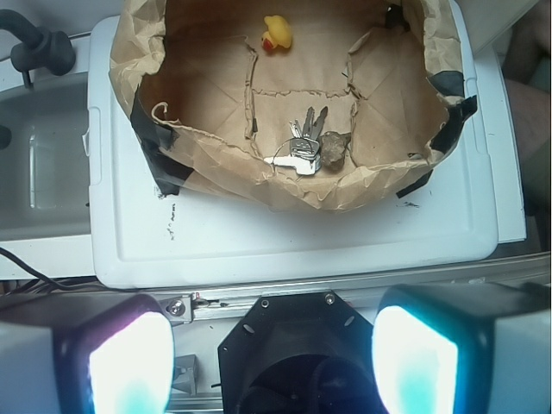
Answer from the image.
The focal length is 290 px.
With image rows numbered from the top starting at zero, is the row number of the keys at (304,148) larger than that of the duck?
yes
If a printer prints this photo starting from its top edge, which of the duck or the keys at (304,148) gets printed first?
the duck
